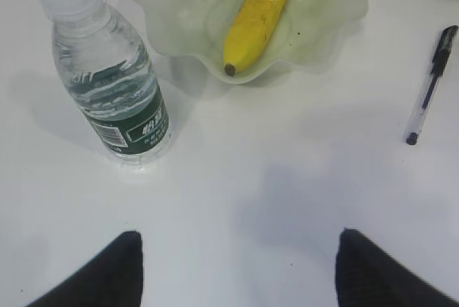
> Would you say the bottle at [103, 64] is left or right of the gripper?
My answer: left.
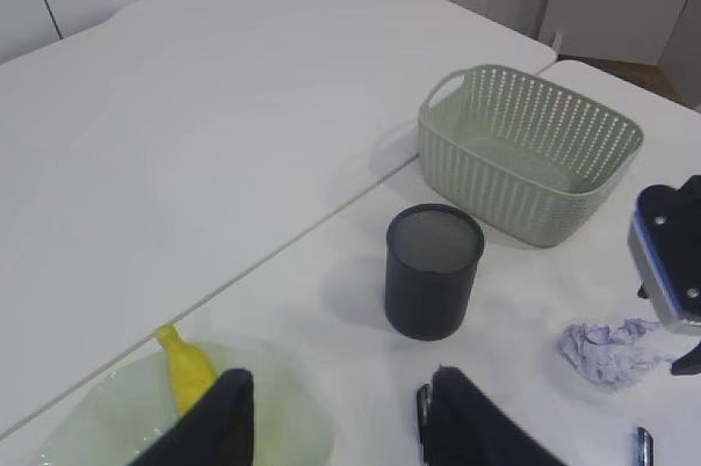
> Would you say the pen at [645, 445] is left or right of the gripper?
My answer: right.
